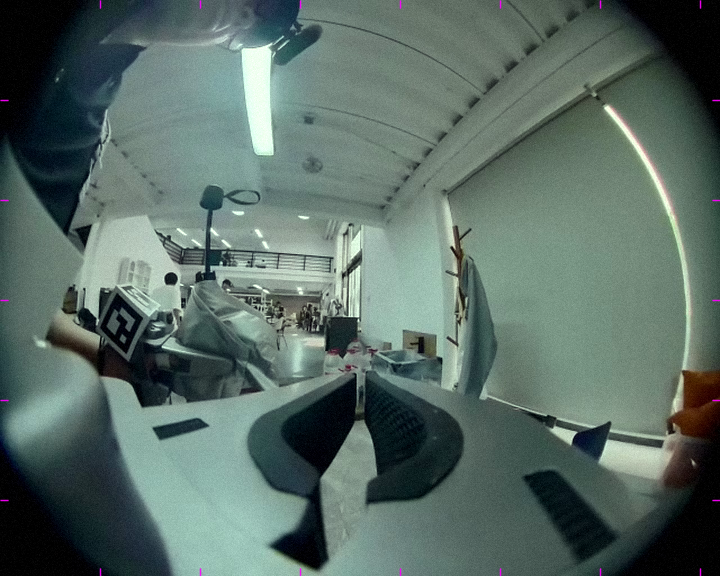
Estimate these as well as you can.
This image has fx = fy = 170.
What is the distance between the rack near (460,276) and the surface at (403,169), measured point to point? About 5.6 ft.
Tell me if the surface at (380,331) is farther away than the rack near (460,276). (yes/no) Yes.
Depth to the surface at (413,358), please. About 5.4 ft.
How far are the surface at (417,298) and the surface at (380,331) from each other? About 3.7 ft.
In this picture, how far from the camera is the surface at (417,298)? About 6.2 ft.
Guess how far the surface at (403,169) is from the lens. About 6.0 ft.
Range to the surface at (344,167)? About 6.0 ft.
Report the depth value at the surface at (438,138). About 4.4 ft.
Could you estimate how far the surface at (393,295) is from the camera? About 8.0 ft.
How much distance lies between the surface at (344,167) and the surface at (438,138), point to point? About 3.7 ft.
